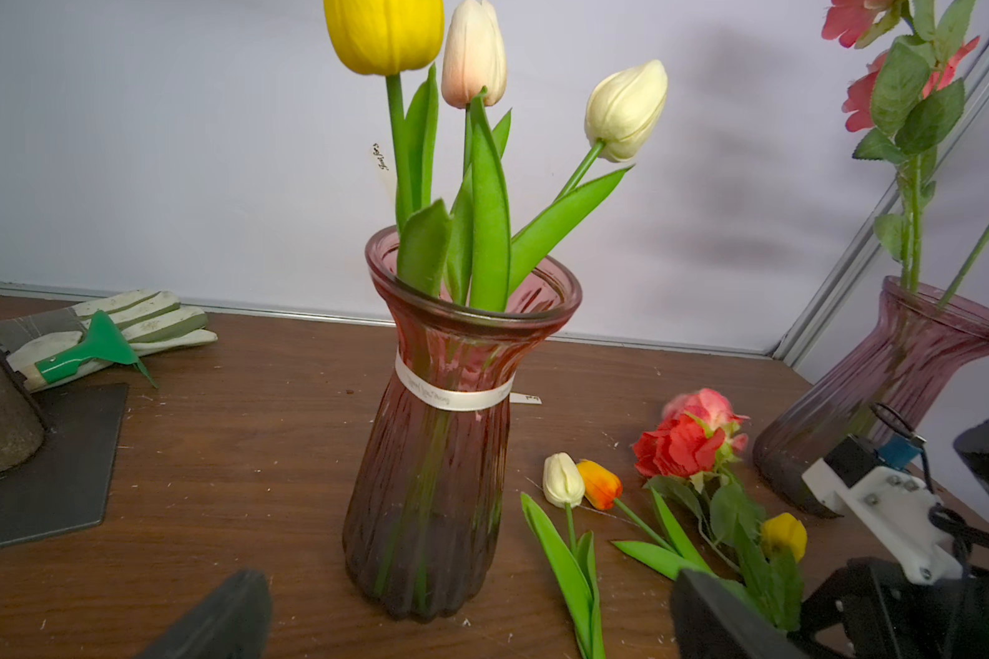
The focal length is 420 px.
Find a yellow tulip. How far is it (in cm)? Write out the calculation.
Location: (383, 0)
Opposite edges: (324, 4), (442, 4)
Size in the image = 442 - 324 = 118 px
Real size ≈ 3.5 cm
Distance from the camera = focal length * real size / size in the image = 420 * 3.5 / 118 = 12.5 cm
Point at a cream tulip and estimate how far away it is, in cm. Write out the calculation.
Location: (624, 107)
Opposite edges: (594, 90), (656, 121)
Size in the image = sqrt((656 - 594)^2 + (121 - 90)^2) = 69 px
Real size ≈ 3.3 cm
Distance from the camera = focal length * real size / size in the image = 420 * 3.3 / 69 = 20.1 cm
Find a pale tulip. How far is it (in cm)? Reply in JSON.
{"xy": [562, 475], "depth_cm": 37.0}
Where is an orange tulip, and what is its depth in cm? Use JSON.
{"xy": [604, 486], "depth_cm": 37.2}
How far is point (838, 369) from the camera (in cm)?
41.4
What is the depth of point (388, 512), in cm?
22.7
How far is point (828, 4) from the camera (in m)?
0.469
